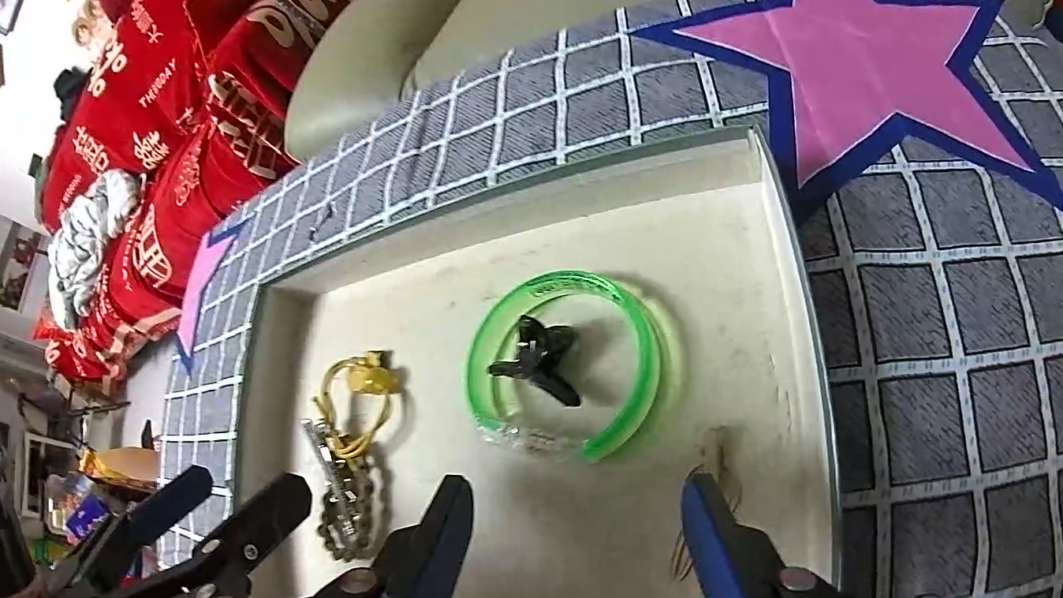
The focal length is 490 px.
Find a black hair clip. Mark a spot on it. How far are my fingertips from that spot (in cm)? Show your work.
Where the fingertips would meet: pixel (580, 499), depth: about 12.9 cm
Black hair clip: pixel (542, 344), depth: about 17.9 cm
Ahead = object depth - fingertip depth = 17.9 - 12.9 = 5.0 cm
Right of the fingertips: about -1.4 cm
Down from the fingertips: about -4.4 cm
Total distance = sqrt(ahead^2 + right^2 + down^2) = sqrt(5.0^2 + (-1.4)^2 + (-4.4)^2) = 6.8 cm
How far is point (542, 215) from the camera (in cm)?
20.8
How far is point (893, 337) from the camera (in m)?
0.147
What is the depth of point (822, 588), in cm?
7.2
